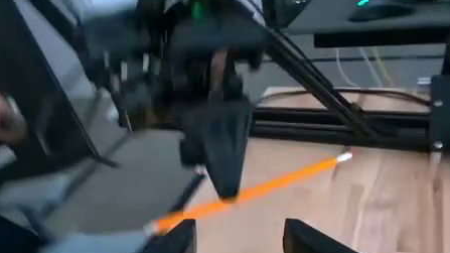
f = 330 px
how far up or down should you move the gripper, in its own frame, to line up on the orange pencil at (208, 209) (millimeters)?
148 down
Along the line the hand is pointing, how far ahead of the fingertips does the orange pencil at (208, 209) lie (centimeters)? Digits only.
31.4
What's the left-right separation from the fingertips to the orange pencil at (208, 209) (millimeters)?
17 to the left
